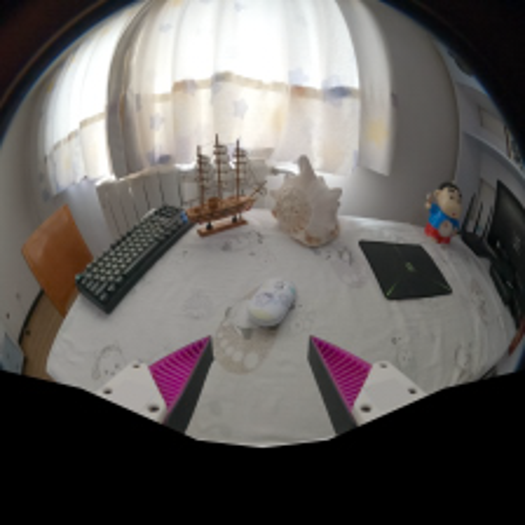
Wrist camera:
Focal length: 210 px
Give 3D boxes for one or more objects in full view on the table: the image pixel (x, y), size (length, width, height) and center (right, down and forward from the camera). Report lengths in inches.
1. white computer mouse: [273, 301]; [3.6, 2.3, 1.0]; [0.6, 2.6, 12.7] in

